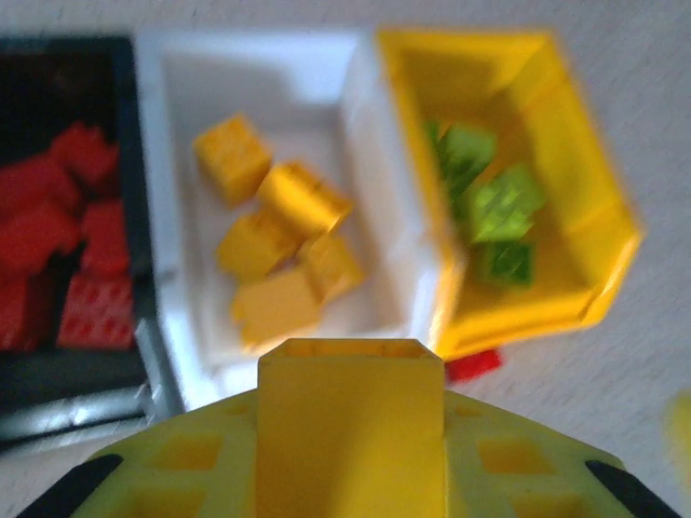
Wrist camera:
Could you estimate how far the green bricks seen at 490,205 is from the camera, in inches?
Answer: 9.7 in
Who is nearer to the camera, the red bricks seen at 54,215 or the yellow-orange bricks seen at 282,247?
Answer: the red bricks
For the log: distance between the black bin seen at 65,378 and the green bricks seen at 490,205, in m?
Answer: 0.249 m
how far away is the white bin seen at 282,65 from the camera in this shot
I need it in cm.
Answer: 22.5 cm
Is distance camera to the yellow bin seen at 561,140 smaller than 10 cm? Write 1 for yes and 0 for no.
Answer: 0
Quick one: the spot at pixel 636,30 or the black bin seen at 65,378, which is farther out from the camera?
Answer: the spot at pixel 636,30
